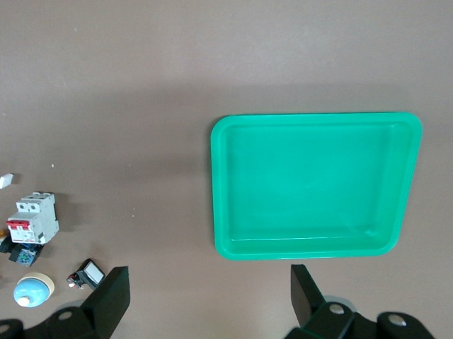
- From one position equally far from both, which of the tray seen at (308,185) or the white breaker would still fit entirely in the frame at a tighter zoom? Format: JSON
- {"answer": "the white breaker"}
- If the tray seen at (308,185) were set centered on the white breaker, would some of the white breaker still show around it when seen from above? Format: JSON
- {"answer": "no"}
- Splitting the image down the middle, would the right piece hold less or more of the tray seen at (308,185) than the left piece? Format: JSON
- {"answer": "more"}
